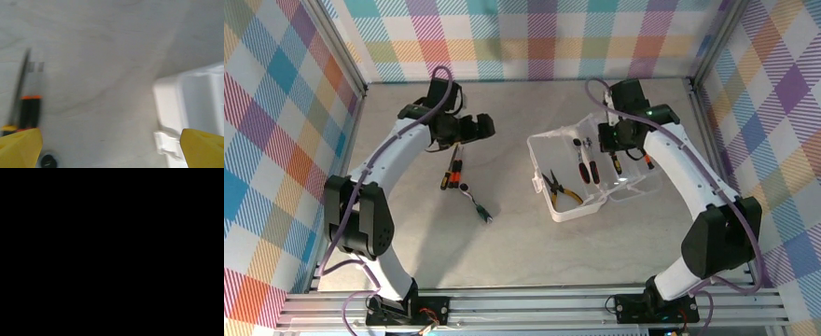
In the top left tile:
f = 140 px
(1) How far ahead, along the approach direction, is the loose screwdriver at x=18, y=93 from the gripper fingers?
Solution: 106 millimeters
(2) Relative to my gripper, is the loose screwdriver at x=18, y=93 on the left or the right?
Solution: Left
